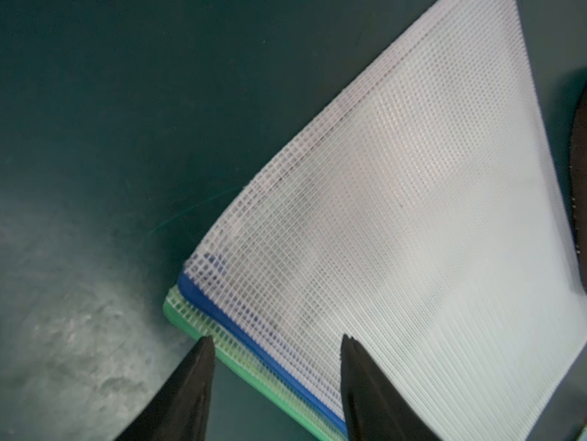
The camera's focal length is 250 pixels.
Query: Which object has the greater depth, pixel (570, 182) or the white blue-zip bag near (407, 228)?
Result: pixel (570, 182)
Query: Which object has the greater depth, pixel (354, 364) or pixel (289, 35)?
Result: pixel (289, 35)
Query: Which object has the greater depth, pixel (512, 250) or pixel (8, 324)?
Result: pixel (512, 250)
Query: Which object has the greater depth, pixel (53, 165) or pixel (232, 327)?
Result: pixel (232, 327)
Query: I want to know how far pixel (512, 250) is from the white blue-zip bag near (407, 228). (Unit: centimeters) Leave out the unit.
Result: 10.2
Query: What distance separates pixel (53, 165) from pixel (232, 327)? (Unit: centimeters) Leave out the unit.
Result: 8.8
